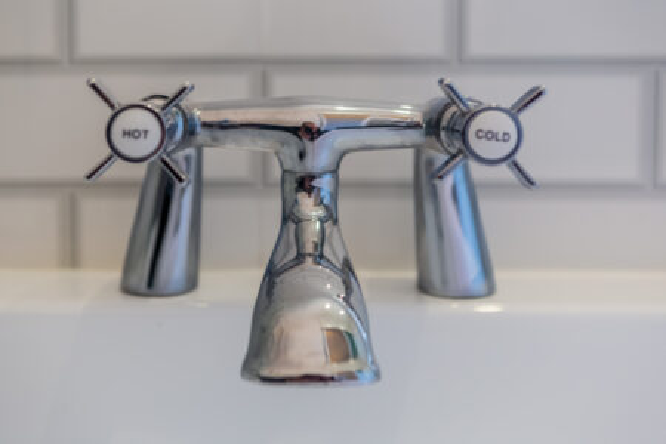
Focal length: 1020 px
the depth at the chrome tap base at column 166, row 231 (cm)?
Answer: 66.9 centimeters.
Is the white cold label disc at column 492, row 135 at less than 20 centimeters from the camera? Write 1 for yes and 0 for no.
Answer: 0
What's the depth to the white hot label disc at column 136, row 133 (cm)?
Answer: 55.4 centimeters.
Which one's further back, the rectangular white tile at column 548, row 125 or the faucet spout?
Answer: The rectangular white tile.
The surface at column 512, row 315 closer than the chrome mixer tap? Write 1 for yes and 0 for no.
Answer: 0
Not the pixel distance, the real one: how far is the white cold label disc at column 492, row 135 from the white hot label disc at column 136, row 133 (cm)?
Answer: 19.2 centimeters.
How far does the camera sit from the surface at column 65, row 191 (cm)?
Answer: 75.5 centimeters.
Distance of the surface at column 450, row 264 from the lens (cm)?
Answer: 67.2 centimeters.
